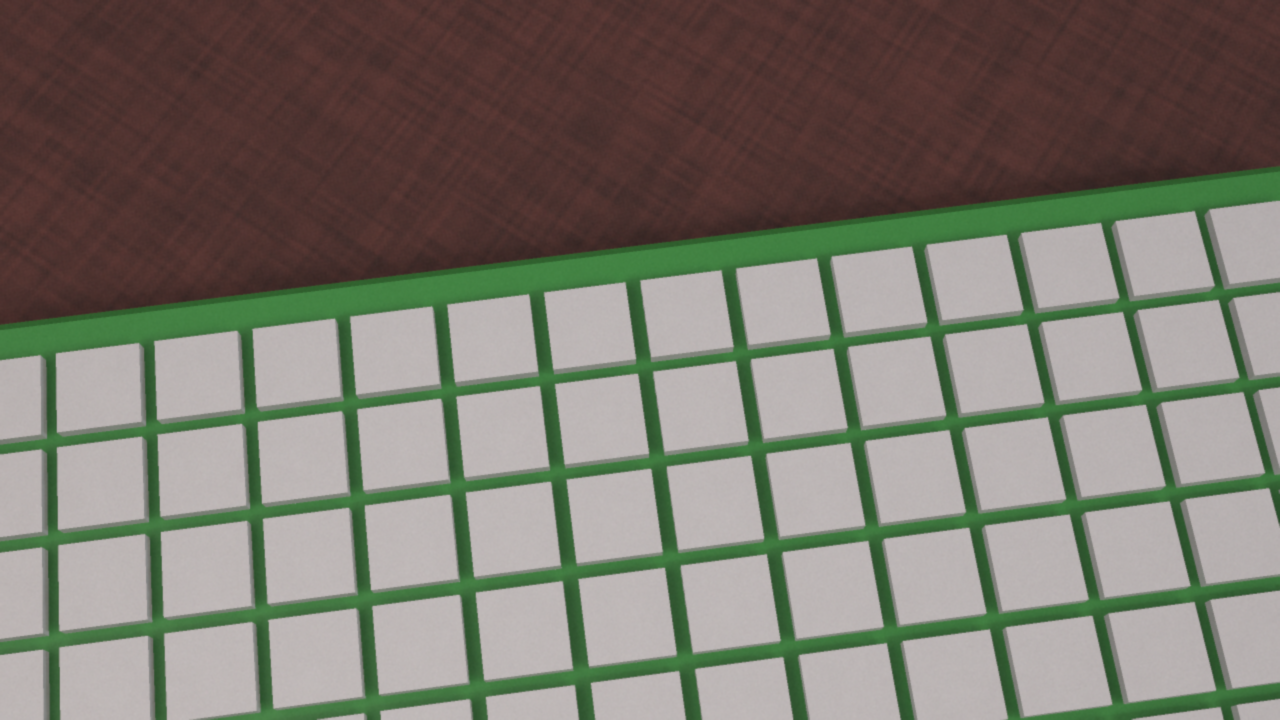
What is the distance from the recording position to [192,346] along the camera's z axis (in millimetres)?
302

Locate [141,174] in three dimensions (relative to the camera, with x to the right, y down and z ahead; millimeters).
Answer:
(-107, -40, 335)

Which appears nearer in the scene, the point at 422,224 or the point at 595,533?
the point at 595,533

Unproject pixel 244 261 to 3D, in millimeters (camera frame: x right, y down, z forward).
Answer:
(-83, -21, 329)

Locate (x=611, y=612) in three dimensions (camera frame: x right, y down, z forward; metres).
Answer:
(-0.005, 0.046, 0.285)

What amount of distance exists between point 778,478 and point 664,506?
22 mm

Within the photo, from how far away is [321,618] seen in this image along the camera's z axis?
28.5 cm

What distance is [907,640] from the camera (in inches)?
11.26

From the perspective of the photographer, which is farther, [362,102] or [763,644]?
[362,102]

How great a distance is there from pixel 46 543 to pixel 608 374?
0.362ft

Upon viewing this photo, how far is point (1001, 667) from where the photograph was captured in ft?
0.933

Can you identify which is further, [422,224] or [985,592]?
[422,224]

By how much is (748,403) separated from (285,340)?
90 millimetres

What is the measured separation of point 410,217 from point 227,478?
71 mm

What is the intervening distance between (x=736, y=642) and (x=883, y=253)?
8.2 centimetres

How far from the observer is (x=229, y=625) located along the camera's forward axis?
28.5 centimetres

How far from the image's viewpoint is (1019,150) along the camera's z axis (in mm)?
336

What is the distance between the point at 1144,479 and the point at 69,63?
0.243 metres

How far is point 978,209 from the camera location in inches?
12.35

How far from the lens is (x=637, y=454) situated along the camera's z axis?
0.295m

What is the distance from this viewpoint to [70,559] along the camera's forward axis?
0.947ft
